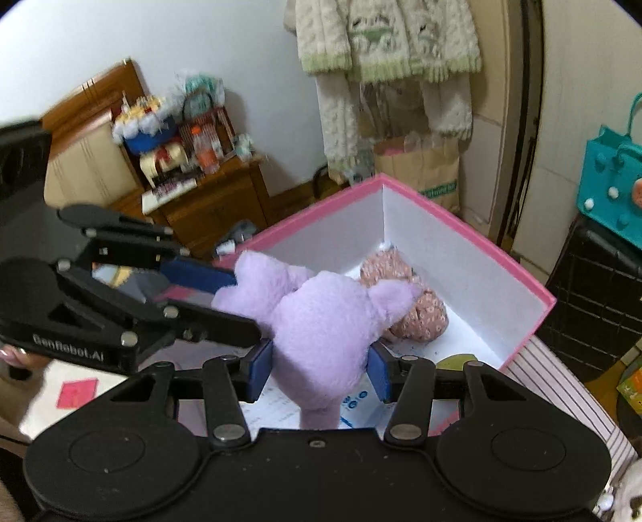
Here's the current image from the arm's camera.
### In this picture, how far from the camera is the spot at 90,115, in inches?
About 32 in.

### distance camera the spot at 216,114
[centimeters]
The depth is 102 cm.

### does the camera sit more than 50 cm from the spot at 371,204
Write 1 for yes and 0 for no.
0

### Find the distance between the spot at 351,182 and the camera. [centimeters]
I'd say 125 cm.

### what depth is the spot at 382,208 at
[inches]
It's about 12 in away.

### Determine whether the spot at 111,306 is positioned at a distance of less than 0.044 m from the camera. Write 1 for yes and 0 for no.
0

